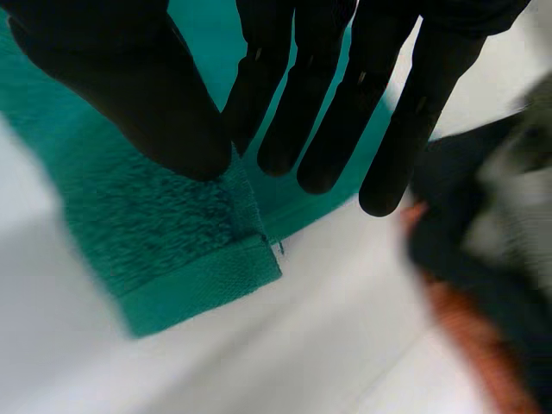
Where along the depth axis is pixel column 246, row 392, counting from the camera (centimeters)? 22.0 cm.
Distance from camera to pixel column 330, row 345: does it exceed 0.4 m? No
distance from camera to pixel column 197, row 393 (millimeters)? Pixel column 197, row 393 sits about 207 mm away.
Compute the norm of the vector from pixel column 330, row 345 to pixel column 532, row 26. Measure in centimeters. It's about 57.8 cm.
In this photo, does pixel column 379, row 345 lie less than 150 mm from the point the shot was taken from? No
